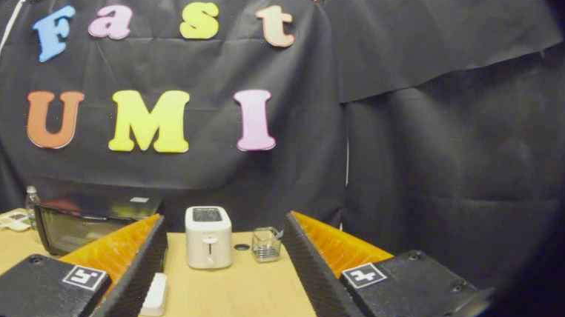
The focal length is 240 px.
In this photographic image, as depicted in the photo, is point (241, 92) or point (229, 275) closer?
point (229, 275)

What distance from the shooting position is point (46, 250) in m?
0.37

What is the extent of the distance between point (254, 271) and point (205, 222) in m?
0.22

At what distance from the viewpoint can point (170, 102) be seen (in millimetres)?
918

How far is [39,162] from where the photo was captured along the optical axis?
2.103ft

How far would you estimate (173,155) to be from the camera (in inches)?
36.60

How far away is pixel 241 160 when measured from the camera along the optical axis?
101.5 centimetres

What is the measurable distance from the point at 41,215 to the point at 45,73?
31.62 inches

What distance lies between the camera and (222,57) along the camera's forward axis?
0.99m

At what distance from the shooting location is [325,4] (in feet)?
3.77

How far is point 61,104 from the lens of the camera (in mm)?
688

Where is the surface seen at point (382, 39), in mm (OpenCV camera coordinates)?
(462, -524, 830)

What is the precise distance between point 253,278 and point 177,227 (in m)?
0.52

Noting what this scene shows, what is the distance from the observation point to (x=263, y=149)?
3.416 feet

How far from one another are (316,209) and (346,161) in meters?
0.30

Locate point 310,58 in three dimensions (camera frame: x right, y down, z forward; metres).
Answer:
(0.168, -0.567, 1.123)

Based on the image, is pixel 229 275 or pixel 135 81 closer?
pixel 229 275

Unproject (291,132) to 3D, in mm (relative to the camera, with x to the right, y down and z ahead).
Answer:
(45, -131, 1101)

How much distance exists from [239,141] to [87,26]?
1.02 metres

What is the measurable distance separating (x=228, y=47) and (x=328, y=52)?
21.34 inches
